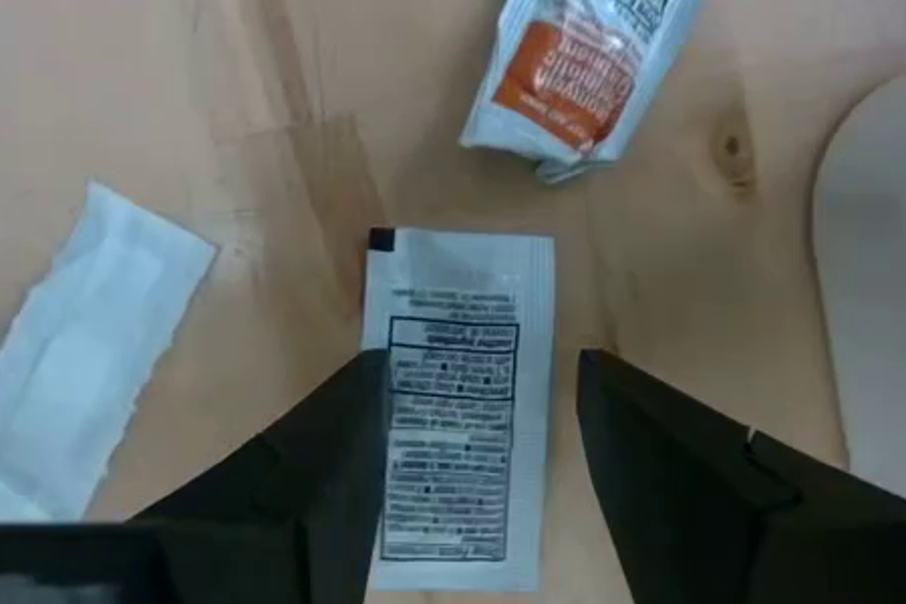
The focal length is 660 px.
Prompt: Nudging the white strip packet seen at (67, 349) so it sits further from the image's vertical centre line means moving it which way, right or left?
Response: left

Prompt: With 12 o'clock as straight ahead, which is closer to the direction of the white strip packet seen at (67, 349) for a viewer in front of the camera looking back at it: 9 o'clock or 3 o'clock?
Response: 3 o'clock

